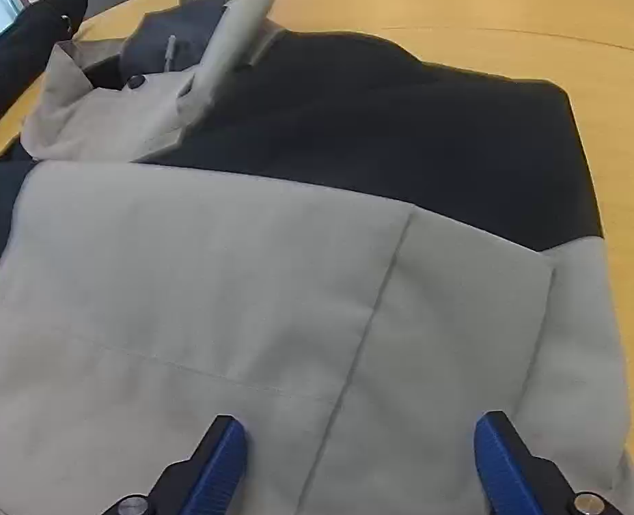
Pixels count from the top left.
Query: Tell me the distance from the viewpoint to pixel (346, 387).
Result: 11.0 centimetres from the camera.
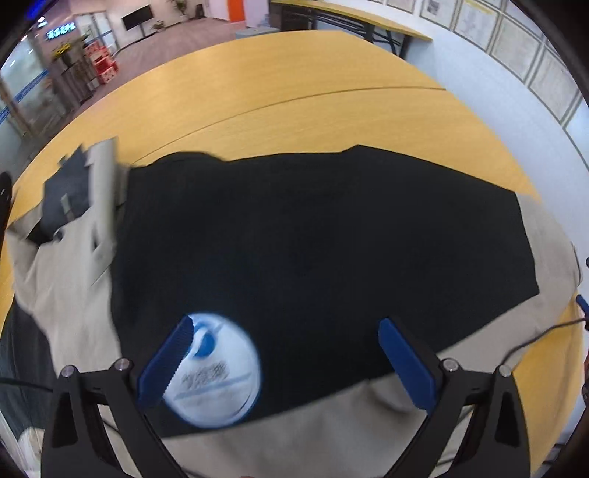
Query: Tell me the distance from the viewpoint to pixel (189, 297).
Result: 14.8 centimetres from the camera.
